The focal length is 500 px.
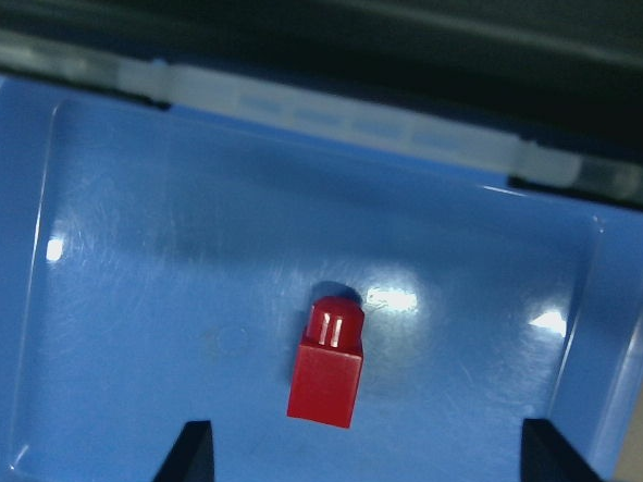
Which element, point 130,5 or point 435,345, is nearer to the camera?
point 130,5

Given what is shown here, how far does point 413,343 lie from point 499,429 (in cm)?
6.7

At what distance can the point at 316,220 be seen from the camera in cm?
25.9

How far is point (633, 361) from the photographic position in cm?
23.5

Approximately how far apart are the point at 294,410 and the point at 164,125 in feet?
0.509

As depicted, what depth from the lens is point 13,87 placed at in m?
0.238

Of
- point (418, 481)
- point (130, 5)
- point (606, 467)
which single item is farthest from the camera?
point (418, 481)

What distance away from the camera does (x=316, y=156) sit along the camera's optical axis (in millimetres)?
254

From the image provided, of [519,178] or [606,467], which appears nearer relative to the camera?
[519,178]

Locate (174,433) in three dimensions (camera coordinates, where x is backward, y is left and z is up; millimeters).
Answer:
(-278, 81, -106)

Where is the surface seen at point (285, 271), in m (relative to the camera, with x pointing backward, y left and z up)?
(-0.263, 0.019, -0.016)

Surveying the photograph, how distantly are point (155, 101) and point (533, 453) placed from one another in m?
0.129

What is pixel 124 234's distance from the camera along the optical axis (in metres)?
0.264

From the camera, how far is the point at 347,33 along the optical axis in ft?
0.277

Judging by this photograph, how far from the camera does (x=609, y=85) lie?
8.2cm

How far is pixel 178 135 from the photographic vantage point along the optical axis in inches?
10.10

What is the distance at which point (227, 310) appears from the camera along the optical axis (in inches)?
10.52

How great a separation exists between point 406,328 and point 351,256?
48 mm

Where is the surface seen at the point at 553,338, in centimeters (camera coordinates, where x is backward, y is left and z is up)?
(-26.1, -12.2, -5.1)

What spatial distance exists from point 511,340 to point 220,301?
0.155m

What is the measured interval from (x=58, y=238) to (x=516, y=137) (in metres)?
0.251

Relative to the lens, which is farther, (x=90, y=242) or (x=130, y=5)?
(x=90, y=242)

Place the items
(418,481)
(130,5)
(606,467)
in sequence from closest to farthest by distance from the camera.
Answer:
(130,5), (606,467), (418,481)
